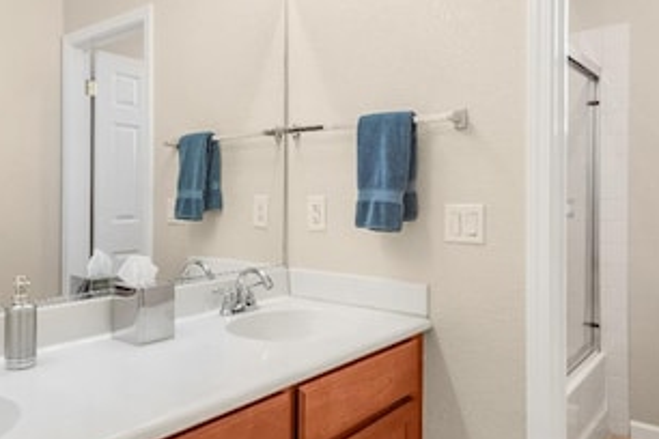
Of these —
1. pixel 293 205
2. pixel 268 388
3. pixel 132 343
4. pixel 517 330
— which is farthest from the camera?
pixel 293 205

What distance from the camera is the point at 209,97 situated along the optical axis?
1923 millimetres

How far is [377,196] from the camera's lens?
5.80 ft

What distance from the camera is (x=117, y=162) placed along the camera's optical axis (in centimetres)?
161

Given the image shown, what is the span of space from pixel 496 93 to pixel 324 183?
2.10 ft

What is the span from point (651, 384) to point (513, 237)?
170 centimetres

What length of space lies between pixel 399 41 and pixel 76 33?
96 cm

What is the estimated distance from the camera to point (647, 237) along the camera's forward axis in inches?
114

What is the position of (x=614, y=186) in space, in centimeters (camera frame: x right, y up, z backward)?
(130, 16, -293)

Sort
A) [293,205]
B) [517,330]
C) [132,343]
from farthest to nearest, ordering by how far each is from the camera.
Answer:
1. [293,205]
2. [517,330]
3. [132,343]

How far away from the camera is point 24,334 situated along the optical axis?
1200 mm

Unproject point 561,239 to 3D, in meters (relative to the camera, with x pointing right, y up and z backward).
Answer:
(0.59, -0.05, -1.65)

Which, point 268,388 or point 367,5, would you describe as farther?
point 367,5

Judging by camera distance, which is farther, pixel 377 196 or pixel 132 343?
pixel 377 196

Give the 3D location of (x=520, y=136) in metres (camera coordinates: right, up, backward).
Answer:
(0.49, 0.22, -1.64)

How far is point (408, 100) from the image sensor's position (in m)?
1.83

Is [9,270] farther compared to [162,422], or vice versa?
[9,270]

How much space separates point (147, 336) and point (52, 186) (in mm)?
455

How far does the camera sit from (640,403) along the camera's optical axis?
2932mm

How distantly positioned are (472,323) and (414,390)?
10.2 inches

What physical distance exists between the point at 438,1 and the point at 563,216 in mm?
709

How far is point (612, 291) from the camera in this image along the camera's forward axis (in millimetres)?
2970

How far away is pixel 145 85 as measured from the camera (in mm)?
1676
